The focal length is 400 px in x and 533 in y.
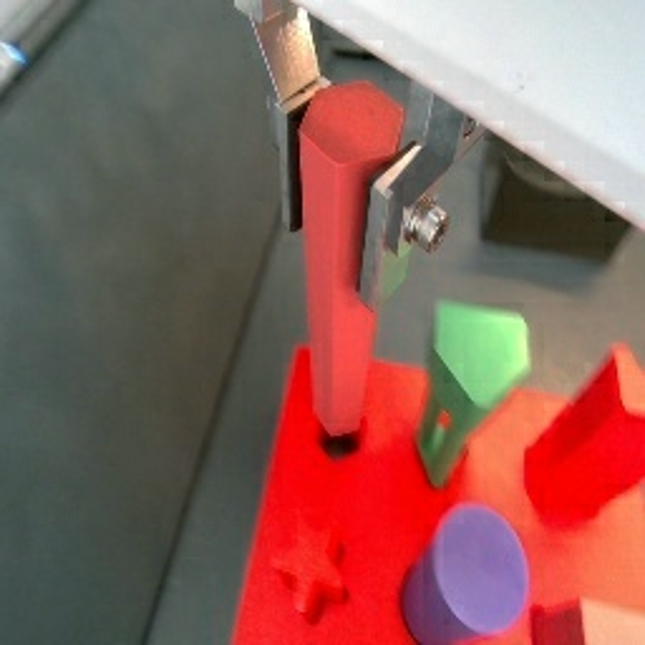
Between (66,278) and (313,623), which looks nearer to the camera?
(313,623)

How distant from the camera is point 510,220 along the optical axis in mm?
372

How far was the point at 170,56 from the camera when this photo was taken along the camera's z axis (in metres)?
0.356

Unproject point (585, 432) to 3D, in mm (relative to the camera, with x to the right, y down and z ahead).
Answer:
(130, 38, 187)

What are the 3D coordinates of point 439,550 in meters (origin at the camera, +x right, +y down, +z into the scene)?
(0.045, 0.062, 0.143)

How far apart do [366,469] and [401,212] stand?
173 millimetres

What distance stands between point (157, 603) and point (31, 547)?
8.8cm

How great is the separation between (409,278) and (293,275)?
113 millimetres

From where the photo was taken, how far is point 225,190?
0.375 meters

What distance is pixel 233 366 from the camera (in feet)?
1.160

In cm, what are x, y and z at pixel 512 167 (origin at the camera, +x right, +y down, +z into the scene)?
(17.0, -10.2, 33.7)

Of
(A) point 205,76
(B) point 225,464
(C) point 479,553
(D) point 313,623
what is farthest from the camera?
(A) point 205,76

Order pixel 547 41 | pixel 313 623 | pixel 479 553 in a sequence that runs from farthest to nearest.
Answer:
pixel 313 623
pixel 479 553
pixel 547 41

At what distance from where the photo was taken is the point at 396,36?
0.261ft

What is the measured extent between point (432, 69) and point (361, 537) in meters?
0.213

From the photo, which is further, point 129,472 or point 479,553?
point 129,472

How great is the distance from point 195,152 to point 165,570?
26.2 cm

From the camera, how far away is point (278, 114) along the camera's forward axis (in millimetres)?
130

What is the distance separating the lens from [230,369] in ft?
1.158

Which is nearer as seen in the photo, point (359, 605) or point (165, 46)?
point (359, 605)

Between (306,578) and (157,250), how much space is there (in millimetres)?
225

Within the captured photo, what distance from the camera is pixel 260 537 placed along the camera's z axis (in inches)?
9.64

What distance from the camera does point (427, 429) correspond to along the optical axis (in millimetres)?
235
